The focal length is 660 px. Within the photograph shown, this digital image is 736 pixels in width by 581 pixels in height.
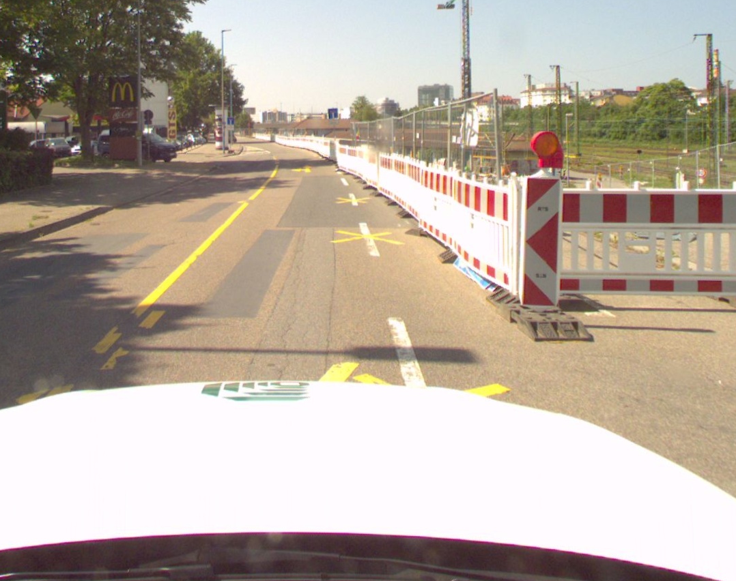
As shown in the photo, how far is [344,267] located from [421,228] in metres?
2.89

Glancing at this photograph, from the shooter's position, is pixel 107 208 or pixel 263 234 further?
pixel 107 208

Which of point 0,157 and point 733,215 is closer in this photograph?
point 733,215

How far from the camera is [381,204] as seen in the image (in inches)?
569

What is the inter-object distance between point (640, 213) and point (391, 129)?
1178 cm

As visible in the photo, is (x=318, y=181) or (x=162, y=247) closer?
(x=162, y=247)

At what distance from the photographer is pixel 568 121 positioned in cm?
4428

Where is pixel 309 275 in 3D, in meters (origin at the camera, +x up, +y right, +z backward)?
(0.16, -0.67, -7.27)

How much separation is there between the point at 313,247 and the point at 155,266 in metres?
2.24

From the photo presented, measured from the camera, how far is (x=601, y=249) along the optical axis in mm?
9539

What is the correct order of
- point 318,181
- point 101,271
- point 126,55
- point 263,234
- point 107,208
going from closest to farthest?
point 101,271, point 263,234, point 107,208, point 318,181, point 126,55

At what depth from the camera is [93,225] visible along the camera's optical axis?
37.9 feet

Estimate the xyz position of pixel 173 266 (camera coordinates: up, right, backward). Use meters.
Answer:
(0.23, -2.31, -7.70)

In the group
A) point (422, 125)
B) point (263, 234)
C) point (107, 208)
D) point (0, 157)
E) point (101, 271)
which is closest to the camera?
point (101, 271)

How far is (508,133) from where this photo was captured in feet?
252

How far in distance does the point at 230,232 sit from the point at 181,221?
6.56 feet

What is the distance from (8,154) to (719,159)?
1026 inches

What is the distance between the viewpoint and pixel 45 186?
59.6 feet

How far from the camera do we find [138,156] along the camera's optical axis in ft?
104

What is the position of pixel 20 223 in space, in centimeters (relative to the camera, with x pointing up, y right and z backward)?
(106, -620, -1100)

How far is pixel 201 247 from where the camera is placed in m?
9.00

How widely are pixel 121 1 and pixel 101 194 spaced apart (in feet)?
52.8

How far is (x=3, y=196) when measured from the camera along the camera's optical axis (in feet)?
50.6
